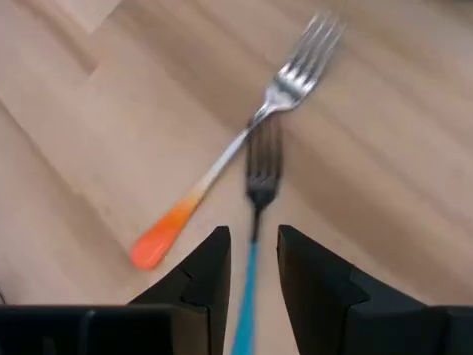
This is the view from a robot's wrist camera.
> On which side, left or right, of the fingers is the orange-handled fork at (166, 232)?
left
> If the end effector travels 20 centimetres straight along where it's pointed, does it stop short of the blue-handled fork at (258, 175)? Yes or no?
no
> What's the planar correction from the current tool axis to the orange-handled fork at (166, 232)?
left by 5.1 centimetres / down by 5.3 centimetres
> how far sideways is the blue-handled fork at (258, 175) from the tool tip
right by 1.0 centimetres
